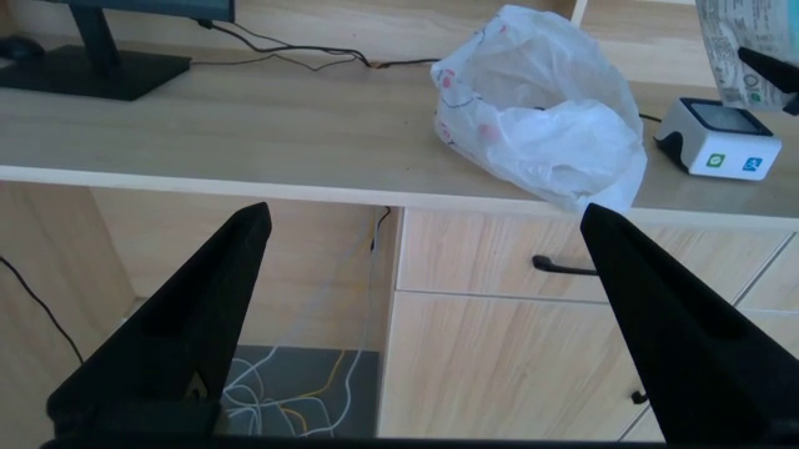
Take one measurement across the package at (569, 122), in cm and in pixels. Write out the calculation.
Real size ≈ 24.4 cm
Opposite edges: (457, 51), (644, 170)
Apparent size = sqrt((644 - 457)^2 + (170 - 51)^2) = 222 px
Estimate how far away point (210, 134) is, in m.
0.52
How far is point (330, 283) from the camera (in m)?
1.21
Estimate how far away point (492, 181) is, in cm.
47.4
